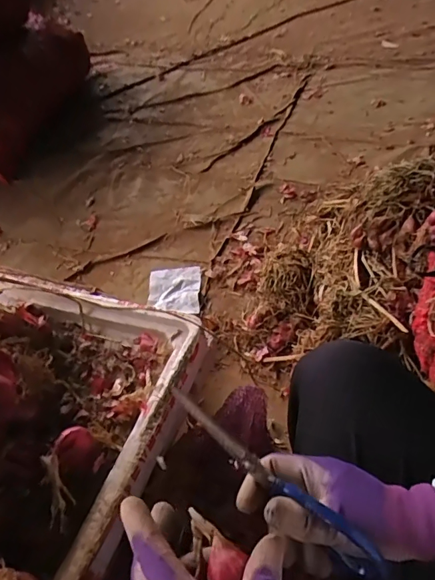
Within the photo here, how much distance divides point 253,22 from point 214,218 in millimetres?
1790

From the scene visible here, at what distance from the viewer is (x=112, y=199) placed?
1378mm

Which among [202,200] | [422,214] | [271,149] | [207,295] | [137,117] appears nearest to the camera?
[422,214]

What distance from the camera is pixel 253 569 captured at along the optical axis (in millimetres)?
271

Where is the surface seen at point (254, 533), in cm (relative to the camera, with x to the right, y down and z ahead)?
(3.9, 25.7, 45.6)

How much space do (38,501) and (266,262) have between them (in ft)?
2.38

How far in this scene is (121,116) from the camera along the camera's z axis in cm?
173.4

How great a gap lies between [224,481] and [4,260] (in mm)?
989

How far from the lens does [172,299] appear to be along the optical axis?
3.549 ft

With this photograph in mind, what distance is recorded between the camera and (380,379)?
450 mm

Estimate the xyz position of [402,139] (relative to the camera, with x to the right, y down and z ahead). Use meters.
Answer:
(0.669, -0.542, 1.623)

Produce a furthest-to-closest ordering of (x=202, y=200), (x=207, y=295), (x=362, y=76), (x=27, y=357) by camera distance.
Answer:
(x=362, y=76)
(x=202, y=200)
(x=207, y=295)
(x=27, y=357)

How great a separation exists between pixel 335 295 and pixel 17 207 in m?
1.03

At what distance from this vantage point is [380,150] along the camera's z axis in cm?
155.4

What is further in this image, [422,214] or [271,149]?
[271,149]

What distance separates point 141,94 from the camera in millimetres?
1864

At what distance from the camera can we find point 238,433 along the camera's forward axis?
484mm

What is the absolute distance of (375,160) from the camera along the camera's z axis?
5.003 feet

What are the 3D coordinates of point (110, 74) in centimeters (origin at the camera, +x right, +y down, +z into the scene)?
(-45.3, -91.8, 197.9)

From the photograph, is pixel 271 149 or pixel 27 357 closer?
pixel 27 357

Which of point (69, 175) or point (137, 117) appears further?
point (137, 117)

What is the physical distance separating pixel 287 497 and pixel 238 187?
46.42 inches

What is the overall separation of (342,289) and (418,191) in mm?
234
